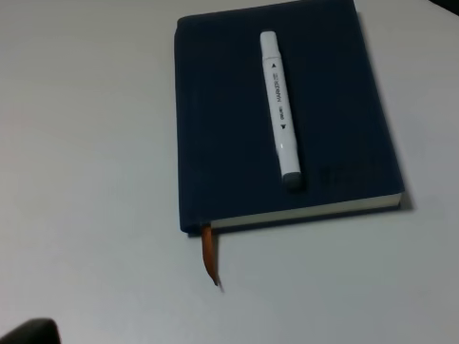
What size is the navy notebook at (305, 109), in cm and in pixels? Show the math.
Physical size ≈ 15.4 cm
Endpoints: (177, 129), (378, 98)
Size in the image = √((378 − 177)² + (129 − 98)²) = 203 px
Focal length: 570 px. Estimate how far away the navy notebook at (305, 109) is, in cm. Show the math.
Distance = focal length × physical size ÷ size in the image = 570 × 15.4 ÷ 203 = 43.2 cm
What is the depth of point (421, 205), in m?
0.41
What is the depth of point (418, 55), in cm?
48.8
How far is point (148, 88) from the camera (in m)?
0.49
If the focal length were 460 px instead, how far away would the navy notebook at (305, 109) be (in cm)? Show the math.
Distance = focal length × physical size ÷ size in the image = 460 × 15.4 ÷ 203 = 34.9 cm
